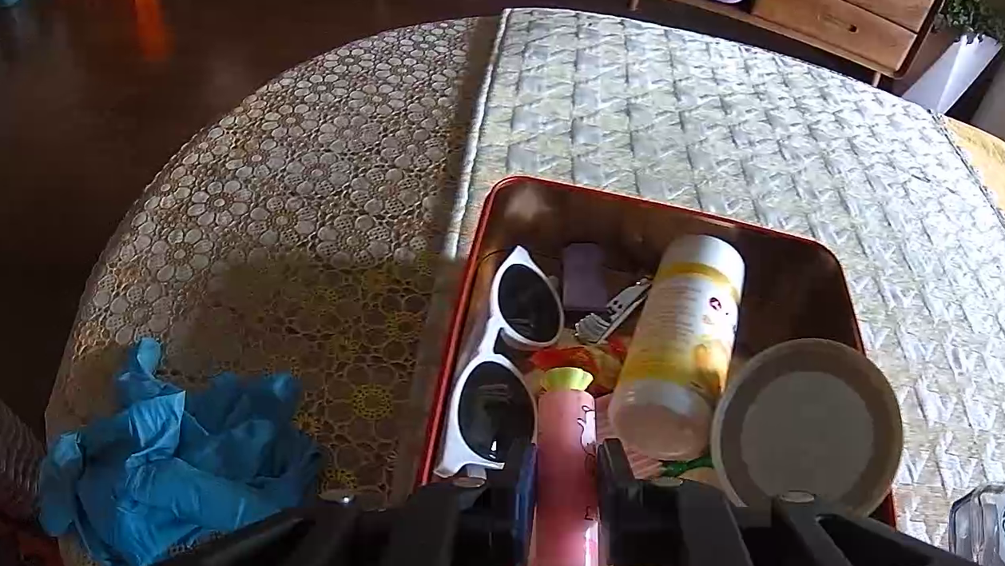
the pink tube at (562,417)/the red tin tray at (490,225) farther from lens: The red tin tray.
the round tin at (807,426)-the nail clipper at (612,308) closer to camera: The round tin.
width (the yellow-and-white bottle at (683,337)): 1.7 inches.
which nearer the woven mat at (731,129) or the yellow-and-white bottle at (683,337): The yellow-and-white bottle.
